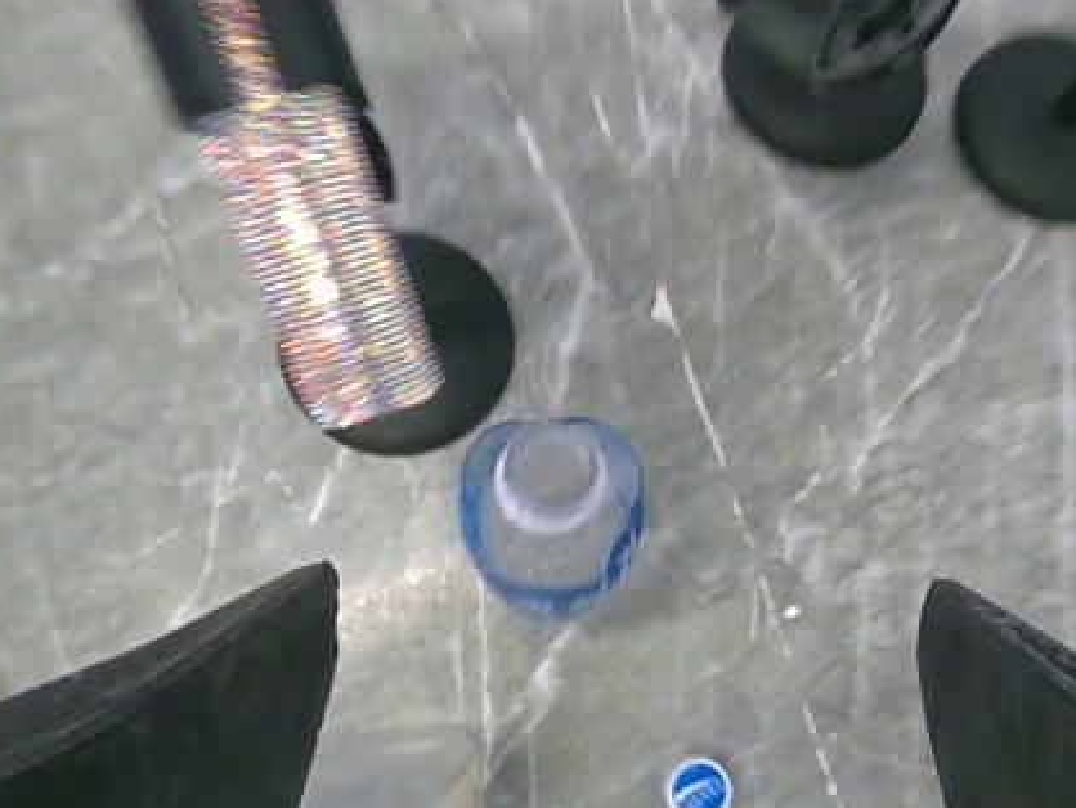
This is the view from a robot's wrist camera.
* **the table near (930, 415) depth (from camera):** 20.1 in.
* **the bottle near (549, 518) aperture needed:** 2.3 in.
* **estimated depth of the bottle near (549, 518):** 11.4 in.
* **spatial distance the bottle near (549, 518) to the table near (930, 415):** 11.0 in.
